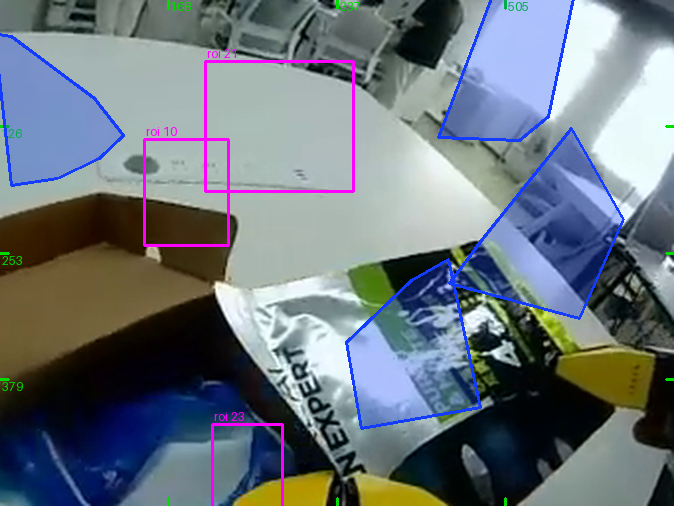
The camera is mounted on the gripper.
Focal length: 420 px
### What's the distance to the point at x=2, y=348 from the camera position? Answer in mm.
138 mm

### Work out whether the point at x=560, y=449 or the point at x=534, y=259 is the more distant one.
the point at x=534, y=259

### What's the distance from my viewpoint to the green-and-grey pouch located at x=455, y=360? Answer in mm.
158 mm

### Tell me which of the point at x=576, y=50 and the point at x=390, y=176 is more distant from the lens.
the point at x=576, y=50

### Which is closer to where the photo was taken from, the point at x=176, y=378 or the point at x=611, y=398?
the point at x=611, y=398

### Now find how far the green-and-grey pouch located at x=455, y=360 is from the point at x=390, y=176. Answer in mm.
561 mm

